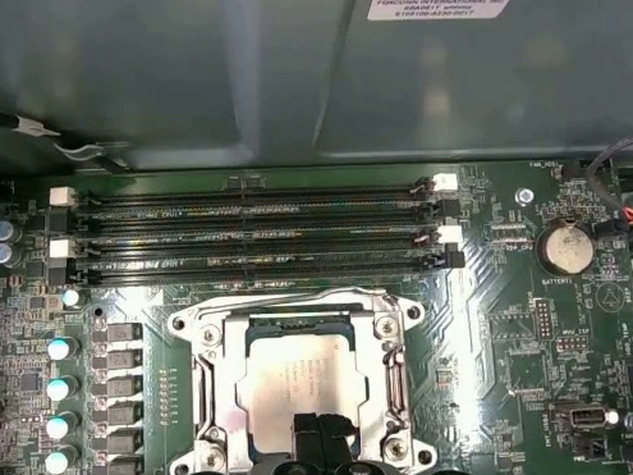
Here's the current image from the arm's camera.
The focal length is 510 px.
**Question:** Find the depth of point column 110, row 238. [cm] Leave out the unit.
**Answer:** 19.8

**Question:** From the camera's point of view, is point column 414, row 324 or point column 576, row 103 farther away?
**Answer:** point column 414, row 324

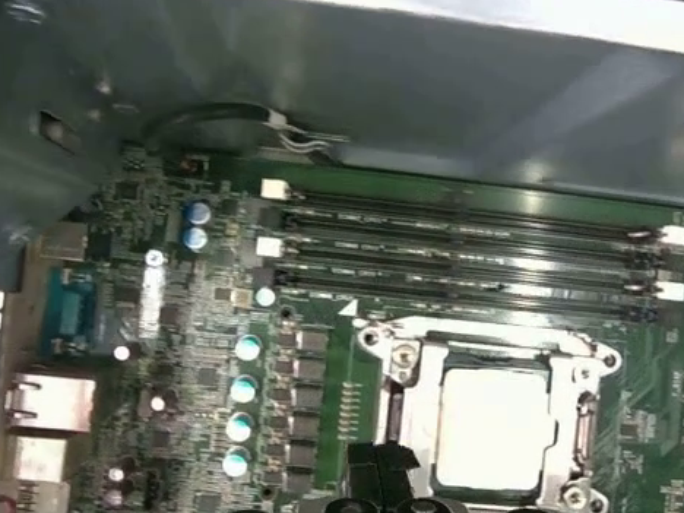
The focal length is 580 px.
**Question:** Find the depth of point column 494, row 63. [cm] Leave out the unit.
**Answer:** 11.8

**Question:** From the camera's point of view, is point column 385, row 461 or point column 212, row 401 farther away?
**Answer:** point column 212, row 401

